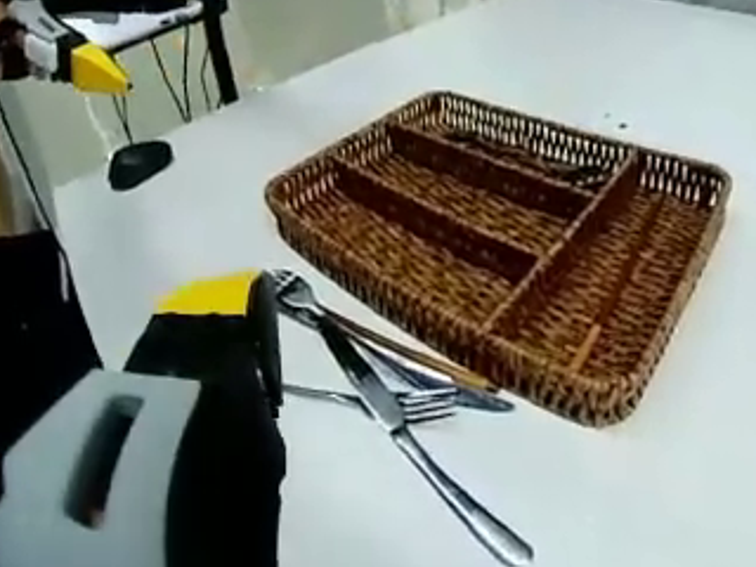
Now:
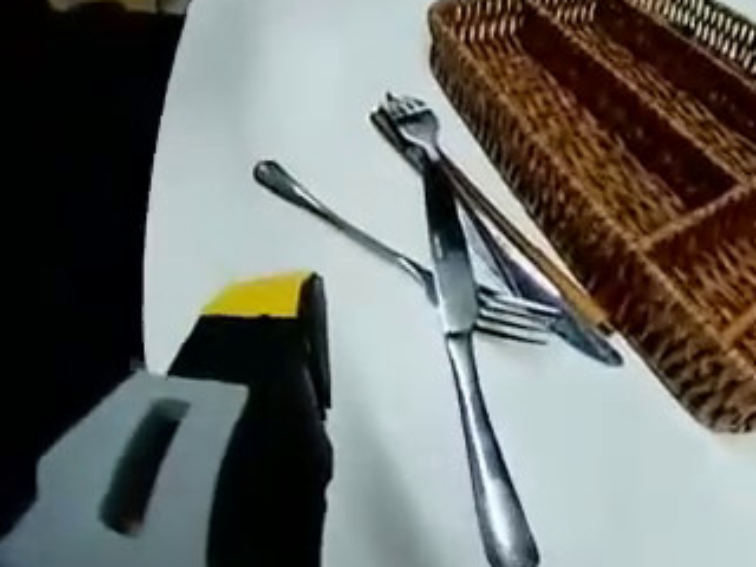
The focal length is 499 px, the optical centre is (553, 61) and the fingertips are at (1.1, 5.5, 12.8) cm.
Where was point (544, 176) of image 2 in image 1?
[402, 302]
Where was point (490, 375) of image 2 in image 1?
[432, 448]
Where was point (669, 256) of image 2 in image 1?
[512, 325]
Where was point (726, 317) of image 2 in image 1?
[571, 351]
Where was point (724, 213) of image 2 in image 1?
[537, 282]
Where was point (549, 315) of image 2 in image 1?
[450, 394]
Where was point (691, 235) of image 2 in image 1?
[519, 305]
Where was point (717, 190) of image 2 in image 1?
[526, 268]
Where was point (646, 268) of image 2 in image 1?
[494, 342]
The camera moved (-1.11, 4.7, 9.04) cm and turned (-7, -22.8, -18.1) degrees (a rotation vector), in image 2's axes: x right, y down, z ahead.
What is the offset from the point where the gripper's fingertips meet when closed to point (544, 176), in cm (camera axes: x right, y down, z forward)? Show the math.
Match in image 1: (402, 302)
Lens distortion: too large to triangulate
Depth by eye ≈ 25.2 cm
Right of the camera = (x − centre x) × depth ÷ focal length = (544 − 553) × 25.2 ÷ 499 = -0.5 cm
Down from the camera = (y − centre y) × depth ÷ focal length = (176 − 61) × 25.2 ÷ 499 = 5.8 cm
Offset = (right, down, depth) − fingertips = (-0.5, 5.8, 25.2) − (1.1, 5.5, 12.8) = (-1.6, 0.3, 12.4) cm
Between the fingers? no
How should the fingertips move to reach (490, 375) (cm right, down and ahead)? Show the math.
Match in image 1: (432, 448)
Lens distortion: too large to triangulate
Depth by eye ≈ 18.3 cm
Right of the camera ≈ -2.7 cm
Down from the camera ≈ 13.6 cm
Offset = (right, down, depth) − fingertips = (-2.7, 13.6, 18.3) − (1.1, 5.5, 12.8) = (-3.8, 8.1, 5.5) cm
Between the fingers? no
